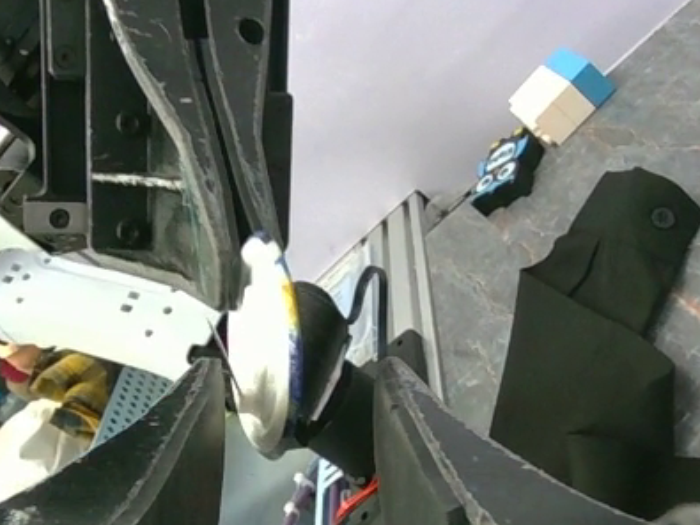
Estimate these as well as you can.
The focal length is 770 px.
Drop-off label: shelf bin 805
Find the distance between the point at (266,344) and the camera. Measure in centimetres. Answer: 13.9cm
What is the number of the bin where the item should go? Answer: The item should go in bin 805.
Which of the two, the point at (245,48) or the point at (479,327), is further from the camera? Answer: The point at (479,327)
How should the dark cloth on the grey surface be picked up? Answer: Pinch a fold and lift gently.
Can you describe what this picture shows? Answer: Black gripper parts and a white rounded object are in front of a grey marbled surface holding a dark folded cloth, a small black and blue item, and a white and blue block.
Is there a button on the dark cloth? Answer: Yes, there is a round dark button on it.
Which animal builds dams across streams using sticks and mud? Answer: A beaver.
